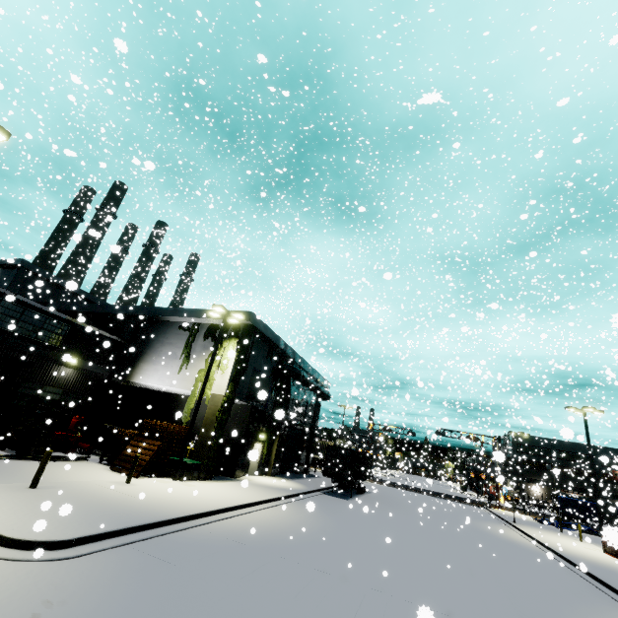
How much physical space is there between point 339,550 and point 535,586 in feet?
25.3

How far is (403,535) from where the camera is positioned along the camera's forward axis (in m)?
16.1

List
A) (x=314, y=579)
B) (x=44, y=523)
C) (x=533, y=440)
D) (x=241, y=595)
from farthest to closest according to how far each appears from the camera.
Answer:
(x=533, y=440) > (x=314, y=579) > (x=241, y=595) > (x=44, y=523)

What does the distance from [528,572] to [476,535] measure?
23.3ft

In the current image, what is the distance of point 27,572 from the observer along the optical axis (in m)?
6.22

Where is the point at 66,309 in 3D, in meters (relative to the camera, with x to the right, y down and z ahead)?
(-21.65, 0.10, 28.17)

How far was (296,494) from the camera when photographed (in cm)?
2066

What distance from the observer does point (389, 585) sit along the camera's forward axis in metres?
9.20

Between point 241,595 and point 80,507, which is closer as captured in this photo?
point 241,595

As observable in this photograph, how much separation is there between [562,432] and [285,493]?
1903 centimetres

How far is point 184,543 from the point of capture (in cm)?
927

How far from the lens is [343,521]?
16.4m

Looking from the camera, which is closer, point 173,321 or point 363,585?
point 363,585

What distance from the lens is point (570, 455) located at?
72.4 meters

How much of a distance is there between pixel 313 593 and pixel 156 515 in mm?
5871

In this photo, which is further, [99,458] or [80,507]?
[99,458]

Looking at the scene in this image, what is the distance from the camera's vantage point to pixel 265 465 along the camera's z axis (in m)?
26.9

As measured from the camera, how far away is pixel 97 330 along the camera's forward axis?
2190 centimetres

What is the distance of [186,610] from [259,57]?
9107 millimetres

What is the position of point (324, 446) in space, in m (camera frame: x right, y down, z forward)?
(2.53, 22.40, 51.01)

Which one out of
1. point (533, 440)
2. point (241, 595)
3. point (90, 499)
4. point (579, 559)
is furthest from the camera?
point (533, 440)

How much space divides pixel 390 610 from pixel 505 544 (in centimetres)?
1681

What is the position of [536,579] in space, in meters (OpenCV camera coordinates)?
(9.47, 11.29, 13.06)
